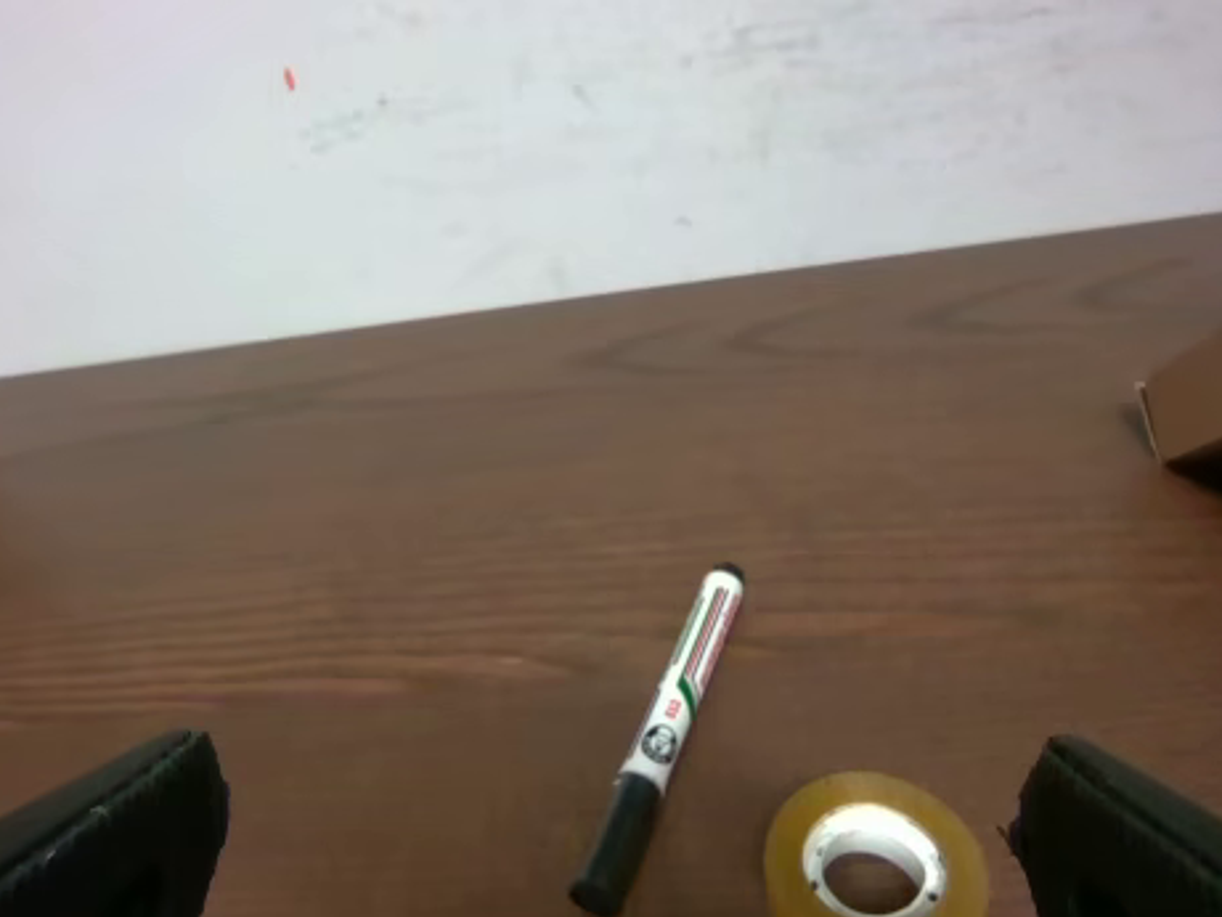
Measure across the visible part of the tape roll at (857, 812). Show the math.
Real size ≈ 5.5 cm
Edges: (764, 862), (984, 862)
Size in the image = 984 - 764 = 220 px
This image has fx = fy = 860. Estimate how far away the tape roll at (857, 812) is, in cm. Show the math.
Distance = focal length * real size / size in the image = 860 * 5.5 / 220 = 21.5 cm
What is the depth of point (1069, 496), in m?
0.358
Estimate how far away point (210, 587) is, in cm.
39.3
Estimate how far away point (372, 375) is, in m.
0.553
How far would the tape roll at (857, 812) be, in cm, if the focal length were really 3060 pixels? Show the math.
Distance = focal length * real size / size in the image = 3060 * 5.5 / 220 = 76.5 cm
